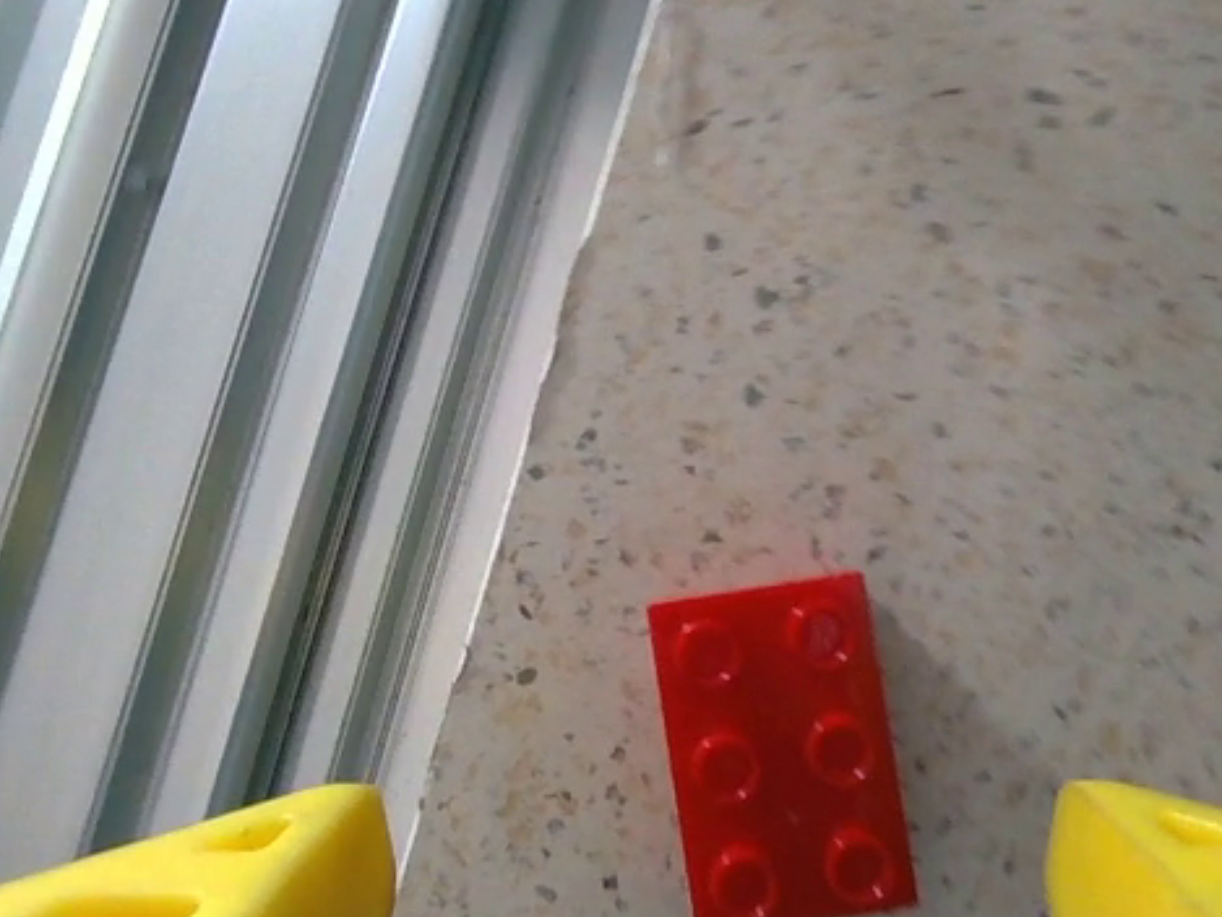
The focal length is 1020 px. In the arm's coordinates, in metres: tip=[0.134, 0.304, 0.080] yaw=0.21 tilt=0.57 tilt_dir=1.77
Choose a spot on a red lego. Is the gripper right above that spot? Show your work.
Red lego: at (769, 686)
Going straight down, the gripper lands at: (714, 745)
Gap right in the image ≈ 0.008 m
Gap up in the image ≈ 0.009 m
Image right, in the arm's axes = (cos(yaw), sin(yaw)) = (cos(0.21), sin(0.21)) = (0.978, 0.208)
Image up, in the arm's axes = (-sin(yaw), cos(yaw)) = (-0.208, 0.978)
Move = gap right × image right + gap up × image up = 0.008 × (0.978, 0.208) + 0.009 × (-0.208, 0.978) = (0.006, 0.010) m
Goal = tip + move = (0.134, 0.304) + (0.006, 0.010) = (0.140, 0.314) m
Distance to move = √(0.006² + 0.010²) = 0.012 m
Lined up (within 0.02 m)? 0.012 < 0.02, so yes
